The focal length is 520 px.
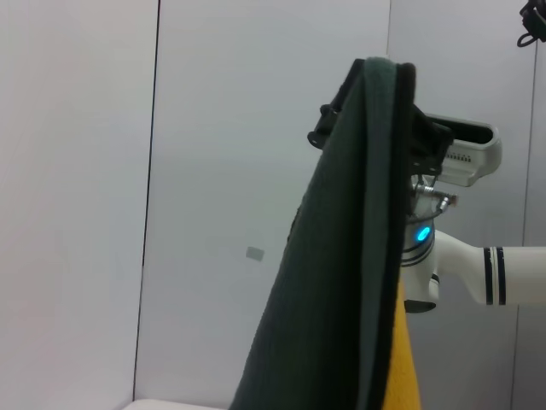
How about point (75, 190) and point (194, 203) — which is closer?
point (75, 190)

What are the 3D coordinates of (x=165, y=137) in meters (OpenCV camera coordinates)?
(-0.175, -0.120, 0.897)

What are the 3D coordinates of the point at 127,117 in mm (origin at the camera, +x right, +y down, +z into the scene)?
(-217, -140, 813)

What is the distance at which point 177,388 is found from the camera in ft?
2.951

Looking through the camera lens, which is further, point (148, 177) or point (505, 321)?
point (505, 321)

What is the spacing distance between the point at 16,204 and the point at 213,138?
0.385 metres

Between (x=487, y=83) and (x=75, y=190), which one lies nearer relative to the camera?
(x=75, y=190)

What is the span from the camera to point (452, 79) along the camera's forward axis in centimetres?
134.4

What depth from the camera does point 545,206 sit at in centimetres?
140.0

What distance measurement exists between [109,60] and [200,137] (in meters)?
0.204

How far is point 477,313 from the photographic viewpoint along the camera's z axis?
140.7cm

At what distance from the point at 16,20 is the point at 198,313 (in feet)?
1.747

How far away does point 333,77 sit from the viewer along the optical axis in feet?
2.893

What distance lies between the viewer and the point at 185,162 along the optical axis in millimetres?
898

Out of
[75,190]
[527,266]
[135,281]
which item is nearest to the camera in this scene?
[527,266]

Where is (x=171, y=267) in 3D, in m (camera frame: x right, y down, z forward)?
(-0.165, 0.105, 0.900)

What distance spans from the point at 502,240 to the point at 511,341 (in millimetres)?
271

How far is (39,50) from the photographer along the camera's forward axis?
23.63 inches

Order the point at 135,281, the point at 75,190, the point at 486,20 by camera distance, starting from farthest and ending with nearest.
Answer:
the point at 486,20 > the point at 135,281 > the point at 75,190

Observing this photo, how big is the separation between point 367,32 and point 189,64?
0.304m

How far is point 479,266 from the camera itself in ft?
1.796

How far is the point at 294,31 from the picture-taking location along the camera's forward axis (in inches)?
34.76

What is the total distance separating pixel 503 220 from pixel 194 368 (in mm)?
948
